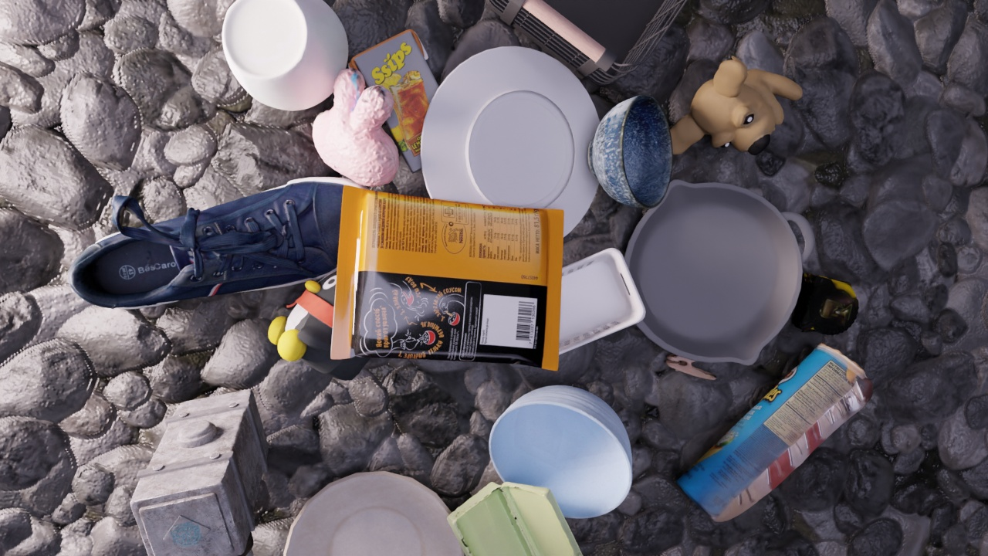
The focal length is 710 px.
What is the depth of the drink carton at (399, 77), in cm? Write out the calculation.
Edge pixels: (355, 55), (421, 168)
Real size across the view ≈ 13.1 cm
Apparent size = √((421 − 355)² + (168 − 55)²) = 131 px
Distance from the camera = focal length × real size / apparent size = 710 × 13.1 / 131 = 71.0 cm
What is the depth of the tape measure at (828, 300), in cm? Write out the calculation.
Edge pixels: (797, 299), (857, 315)
Real size across the view ≈ 7.0 cm
Apparent size = √((857 − 797)² + (315 − 299)²) = 62 px
Distance from the camera = focal length × real size / apparent size = 710 × 7.0 / 62 = 80.2 cm
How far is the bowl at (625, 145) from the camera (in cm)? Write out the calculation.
Edge pixels: (634, 96), (634, 207)
Real size across the view ≈ 11.5 cm
Apparent size = 207 − 96 = 111 px
Distance from the camera = focal length × real size / apparent size = 710 × 11.5 / 111 = 73.6 cm
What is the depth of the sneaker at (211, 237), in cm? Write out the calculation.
Edge pixels: (73, 262), (339, 237)
Real size across the view ≈ 25.2 cm
Apparent size = √((339 − 73)² + (262 − 237)²) = 267 px
Distance from the camera = focal length × real size / apparent size = 710 × 25.2 / 267 = 67.0 cm
